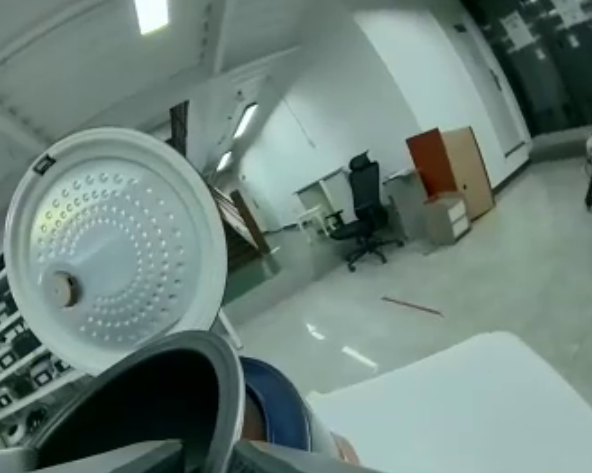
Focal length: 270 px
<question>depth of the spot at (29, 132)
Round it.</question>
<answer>Around 172cm.</answer>
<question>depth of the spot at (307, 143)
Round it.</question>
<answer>Around 429cm.</answer>
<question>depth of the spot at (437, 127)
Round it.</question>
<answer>Around 266cm.</answer>
